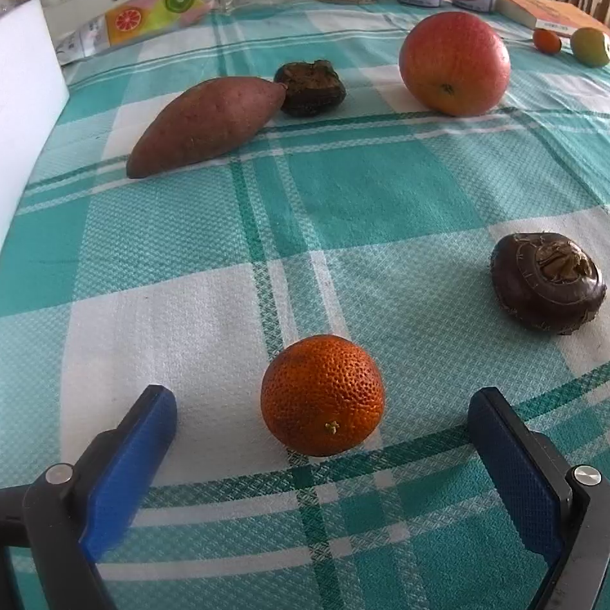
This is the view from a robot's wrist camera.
[request] If this image were displayed mirrored, would the red apple show up on the right or left half?
[reply] left
[request] Which sits closer to the frame's left border: the red apple or the tangerine at (322, 393)?
[reply] the tangerine
[request] If the gripper were directly over the sweet potato but should be over the tangerine at (322, 393), which way should it shift to correct the error, right or left?
[reply] right
[request] Which would leave less of the scene visible when the robot holds it up to its camera, the red apple or the tangerine at (322, 393)?
[reply] the red apple
[request] If this image loads line by line from the top down, which of the red apple or the tangerine at (322, 393) appears on screen first?
[reply] the red apple
